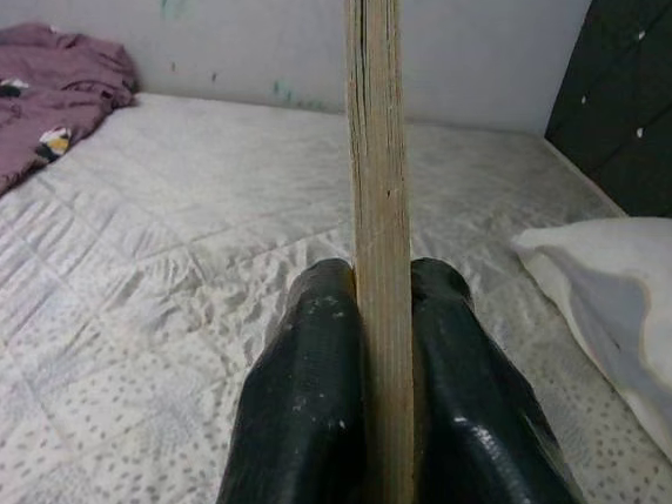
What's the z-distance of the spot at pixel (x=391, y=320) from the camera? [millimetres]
I'd estimate 71 millimetres.

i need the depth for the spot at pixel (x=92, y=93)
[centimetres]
Its depth is about 121.2 centimetres.

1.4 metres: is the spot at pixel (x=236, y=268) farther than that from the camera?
no

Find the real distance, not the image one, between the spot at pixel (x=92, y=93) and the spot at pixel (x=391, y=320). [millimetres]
Around 1364 millimetres, point to point.

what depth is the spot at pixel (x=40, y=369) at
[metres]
Depth: 0.541 metres.

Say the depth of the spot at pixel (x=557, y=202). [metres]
It's 1.077 metres away.

